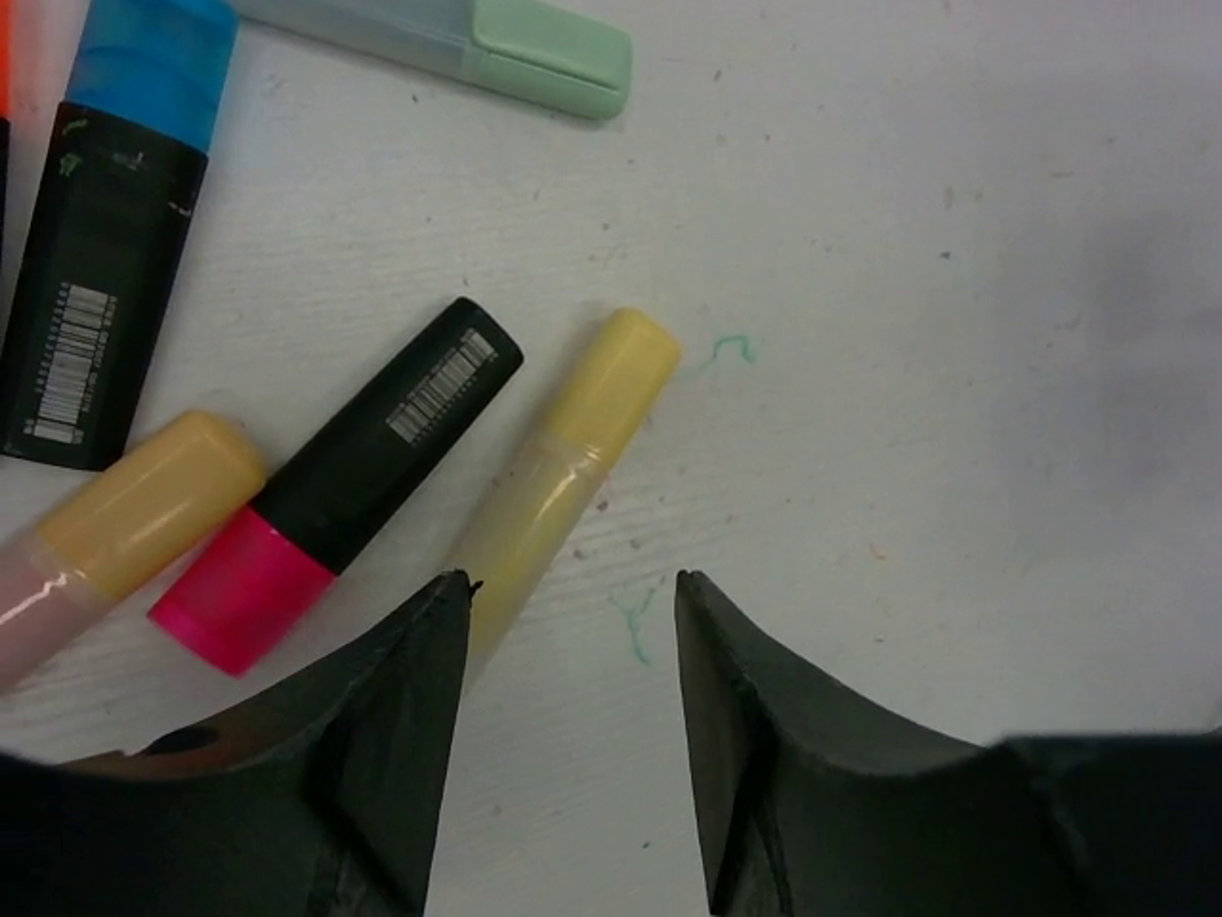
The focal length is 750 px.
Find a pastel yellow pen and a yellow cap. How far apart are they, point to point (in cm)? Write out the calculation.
Pastel yellow pen: at (520, 530), depth ≈ 19.4 cm
Yellow cap: at (138, 516), depth ≈ 15.6 cm
Offset across the image ≈ 7.6 cm
Depth offset = 19.4 - 15.6 = 3.8 cm
Total distance = √(offset across the image² + depth offset²) = √(7.6² + 3.8²) = 8.5 cm
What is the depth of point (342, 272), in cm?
18.5
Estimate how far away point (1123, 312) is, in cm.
31.4
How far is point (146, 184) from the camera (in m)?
0.153
